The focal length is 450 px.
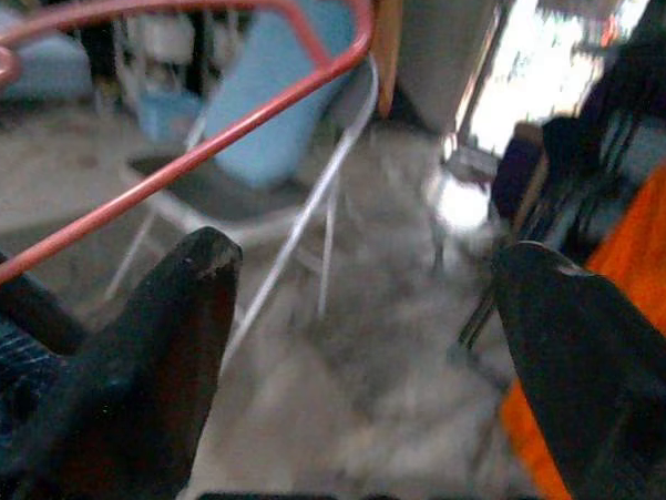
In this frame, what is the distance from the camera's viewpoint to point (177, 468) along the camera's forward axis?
0.073 m

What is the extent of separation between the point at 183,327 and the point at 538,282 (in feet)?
0.208

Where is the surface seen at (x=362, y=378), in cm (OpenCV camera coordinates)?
(7.1, 30.5, 106.4)

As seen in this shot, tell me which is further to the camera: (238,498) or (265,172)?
(265,172)

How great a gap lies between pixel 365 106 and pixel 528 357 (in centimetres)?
85.0

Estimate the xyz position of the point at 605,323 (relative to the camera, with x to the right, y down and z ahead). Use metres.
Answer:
(0.041, 0.011, 0.068)

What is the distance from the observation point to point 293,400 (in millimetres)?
968

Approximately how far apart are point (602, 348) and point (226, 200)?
847mm

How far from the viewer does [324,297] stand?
1.160 m

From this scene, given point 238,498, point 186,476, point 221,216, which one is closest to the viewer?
point 238,498

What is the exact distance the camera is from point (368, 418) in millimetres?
971

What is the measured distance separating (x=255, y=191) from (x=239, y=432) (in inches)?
19.06

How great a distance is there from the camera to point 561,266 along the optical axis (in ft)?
0.271

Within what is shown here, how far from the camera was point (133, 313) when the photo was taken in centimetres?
6.6

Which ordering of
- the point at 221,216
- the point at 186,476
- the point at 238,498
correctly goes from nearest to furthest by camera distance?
the point at 238,498 → the point at 186,476 → the point at 221,216

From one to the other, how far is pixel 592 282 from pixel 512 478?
3.328 ft

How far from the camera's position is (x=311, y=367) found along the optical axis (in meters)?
1.056

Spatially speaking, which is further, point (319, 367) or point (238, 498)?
point (319, 367)

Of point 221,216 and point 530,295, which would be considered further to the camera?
point 221,216

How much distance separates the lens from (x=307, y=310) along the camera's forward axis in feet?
4.016

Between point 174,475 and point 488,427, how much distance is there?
108.1cm

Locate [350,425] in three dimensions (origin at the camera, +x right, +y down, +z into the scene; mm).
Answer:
(38, 371, 948)

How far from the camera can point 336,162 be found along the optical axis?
902 mm
